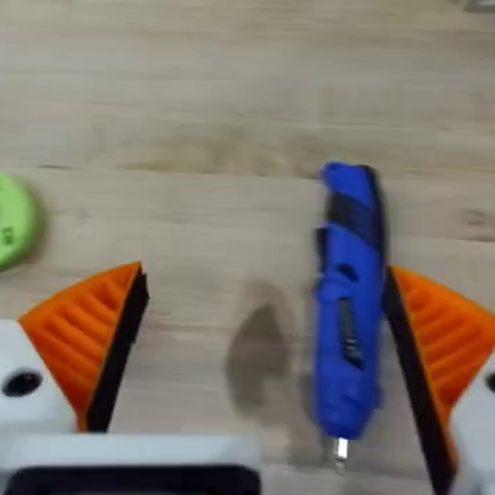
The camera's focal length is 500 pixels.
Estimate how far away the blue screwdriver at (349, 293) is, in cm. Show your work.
Actual size ~ 22.3 cm
Endpoints: (346, 460), (353, 165)
Size in the image = sqrt((353 - 346)**2 + (460 - 165)**2) = 295 px
Depth = focal length * actual size / size in the image = 500 * 22.3 / 295 = 37.8 cm
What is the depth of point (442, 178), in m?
0.419
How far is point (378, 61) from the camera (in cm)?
45.0
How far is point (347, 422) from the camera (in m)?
0.342
